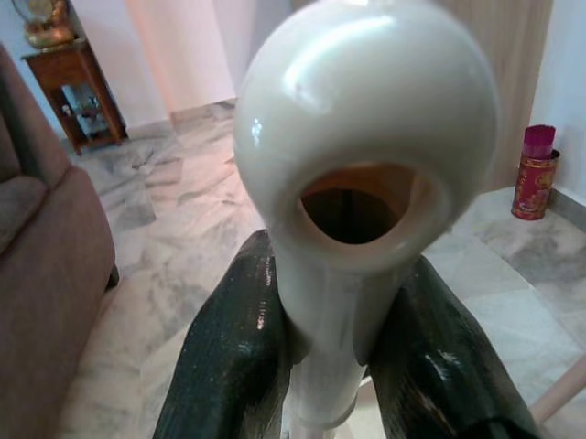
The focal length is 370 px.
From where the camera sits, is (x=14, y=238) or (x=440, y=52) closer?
(x=440, y=52)

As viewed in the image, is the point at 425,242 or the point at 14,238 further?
the point at 14,238

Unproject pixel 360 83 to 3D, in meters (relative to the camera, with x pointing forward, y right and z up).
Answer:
(0.053, 0.009, 0.019)

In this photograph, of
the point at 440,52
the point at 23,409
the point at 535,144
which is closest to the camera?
the point at 440,52

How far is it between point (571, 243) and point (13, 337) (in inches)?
58.73

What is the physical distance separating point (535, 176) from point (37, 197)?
4.611 ft

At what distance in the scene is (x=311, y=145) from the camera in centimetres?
5.6

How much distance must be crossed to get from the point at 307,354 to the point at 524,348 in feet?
3.365

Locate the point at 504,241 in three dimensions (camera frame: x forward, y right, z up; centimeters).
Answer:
(118.4, 66.0, -7.4)

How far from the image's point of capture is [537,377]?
2.762ft

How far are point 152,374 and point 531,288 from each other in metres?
1.059

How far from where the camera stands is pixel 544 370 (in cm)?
85.0

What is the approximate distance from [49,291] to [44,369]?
0.176m

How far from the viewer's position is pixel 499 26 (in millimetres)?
1079

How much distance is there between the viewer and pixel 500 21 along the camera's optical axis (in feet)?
3.512

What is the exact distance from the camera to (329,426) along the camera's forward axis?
109 millimetres

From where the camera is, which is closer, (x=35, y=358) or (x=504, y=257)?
(x=35, y=358)

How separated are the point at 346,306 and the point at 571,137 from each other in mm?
1382

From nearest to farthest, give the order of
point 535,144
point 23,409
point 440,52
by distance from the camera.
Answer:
point 440,52 → point 23,409 → point 535,144

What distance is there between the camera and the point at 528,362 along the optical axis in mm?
869

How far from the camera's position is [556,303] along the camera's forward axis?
3.200ft

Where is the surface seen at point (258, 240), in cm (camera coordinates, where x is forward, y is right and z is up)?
(7.9, -0.8, -0.5)

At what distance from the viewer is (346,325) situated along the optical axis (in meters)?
0.064
